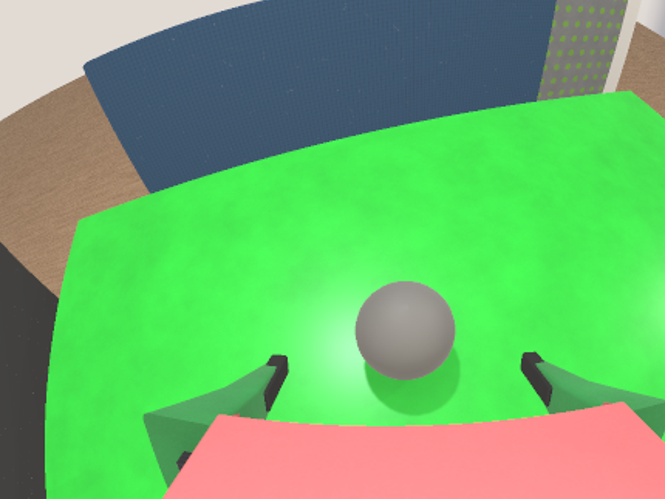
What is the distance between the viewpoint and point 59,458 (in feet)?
0.794

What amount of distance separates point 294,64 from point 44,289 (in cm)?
56.8

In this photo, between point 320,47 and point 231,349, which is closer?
point 231,349

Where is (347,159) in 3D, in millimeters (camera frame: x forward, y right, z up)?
(408, 15, 98)

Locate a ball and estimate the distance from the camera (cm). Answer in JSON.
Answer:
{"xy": [405, 329], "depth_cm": 21.2}

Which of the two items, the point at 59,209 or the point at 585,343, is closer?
the point at 585,343

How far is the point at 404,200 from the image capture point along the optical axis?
360 millimetres

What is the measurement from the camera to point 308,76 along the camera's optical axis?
1.991ft

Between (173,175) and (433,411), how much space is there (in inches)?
25.64

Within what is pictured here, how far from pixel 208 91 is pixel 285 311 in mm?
457

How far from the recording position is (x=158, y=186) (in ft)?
2.321

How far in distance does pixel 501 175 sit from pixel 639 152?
21.8 cm

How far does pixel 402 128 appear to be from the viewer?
0.430 meters

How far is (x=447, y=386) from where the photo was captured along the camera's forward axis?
247mm

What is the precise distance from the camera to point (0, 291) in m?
0.401

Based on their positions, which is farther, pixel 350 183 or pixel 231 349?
pixel 350 183

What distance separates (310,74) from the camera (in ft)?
1.986

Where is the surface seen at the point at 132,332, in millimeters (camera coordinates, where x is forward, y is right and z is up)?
(312, -186, -77)
